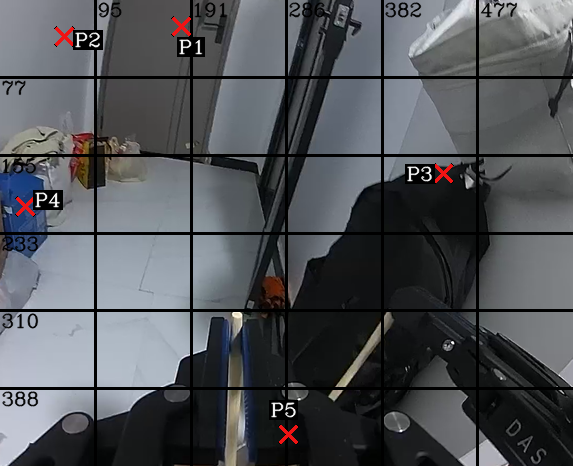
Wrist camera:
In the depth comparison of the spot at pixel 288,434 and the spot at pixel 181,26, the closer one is the spot at pixel 288,434.
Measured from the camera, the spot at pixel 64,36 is 1.237m away.
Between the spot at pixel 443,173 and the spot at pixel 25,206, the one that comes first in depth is the spot at pixel 443,173.
